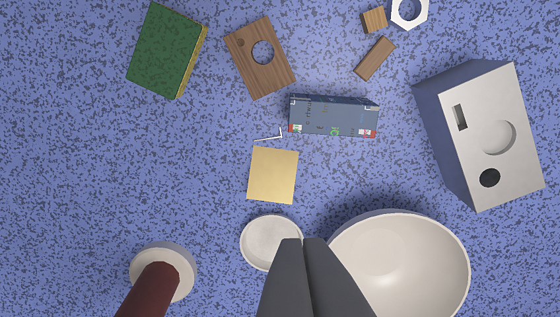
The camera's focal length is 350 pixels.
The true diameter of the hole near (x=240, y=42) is 9 millimetres.
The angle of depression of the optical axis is 73°.
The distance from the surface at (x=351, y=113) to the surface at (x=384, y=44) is 95 millimetres.
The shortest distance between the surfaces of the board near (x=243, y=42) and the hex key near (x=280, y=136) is 43 millimetres.
